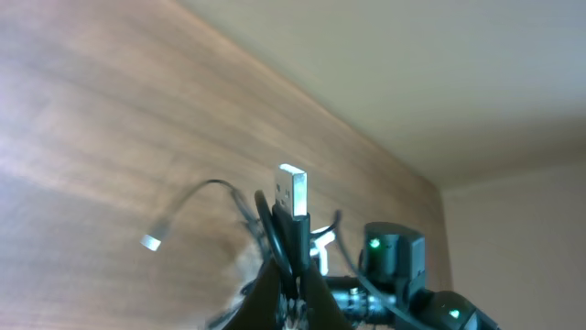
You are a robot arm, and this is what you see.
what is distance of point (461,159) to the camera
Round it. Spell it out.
Ninety centimetres
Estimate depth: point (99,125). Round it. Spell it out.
Forty centimetres
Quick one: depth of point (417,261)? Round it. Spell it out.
Thirty-four centimetres
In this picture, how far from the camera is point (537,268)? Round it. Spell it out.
Eighty-one centimetres
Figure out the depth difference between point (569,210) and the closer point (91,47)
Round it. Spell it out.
Thirty-nine centimetres
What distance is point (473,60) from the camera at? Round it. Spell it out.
Fifty-nine centimetres
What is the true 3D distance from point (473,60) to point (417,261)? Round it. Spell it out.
Forty-six centimetres
